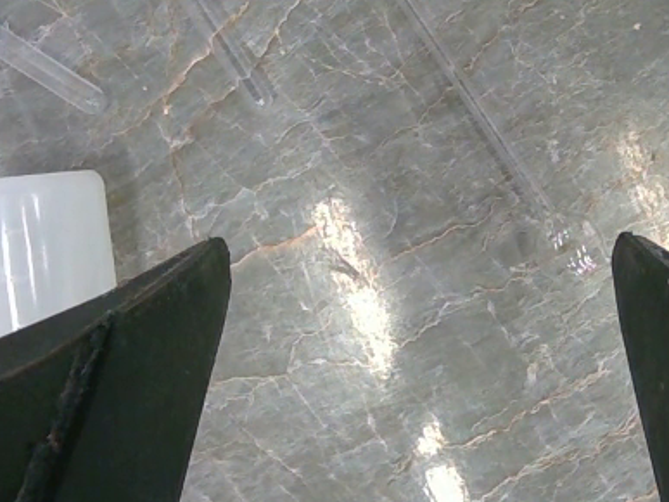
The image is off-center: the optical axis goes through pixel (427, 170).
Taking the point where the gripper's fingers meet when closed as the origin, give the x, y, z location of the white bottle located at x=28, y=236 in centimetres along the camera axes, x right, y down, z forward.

-16.1, 0.8, 12.4

